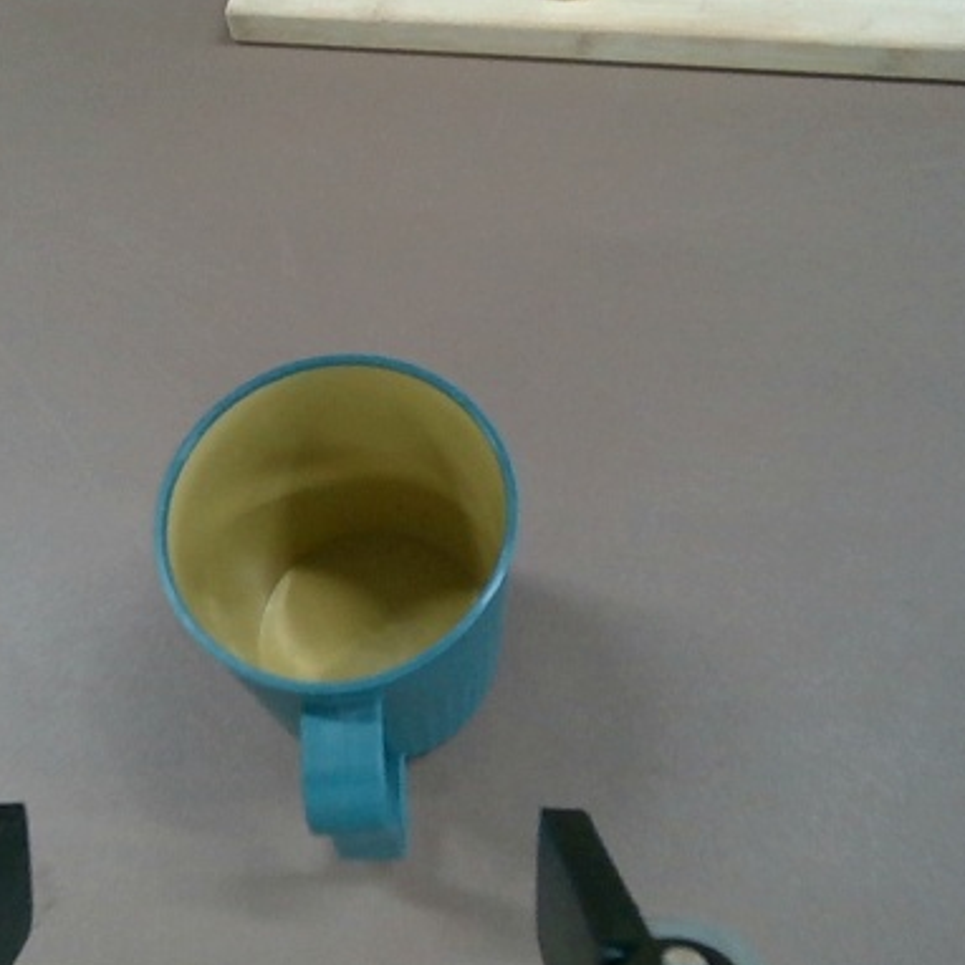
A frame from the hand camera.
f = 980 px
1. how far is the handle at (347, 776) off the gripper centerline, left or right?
right: 0.4 inches
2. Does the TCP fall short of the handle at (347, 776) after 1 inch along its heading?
yes
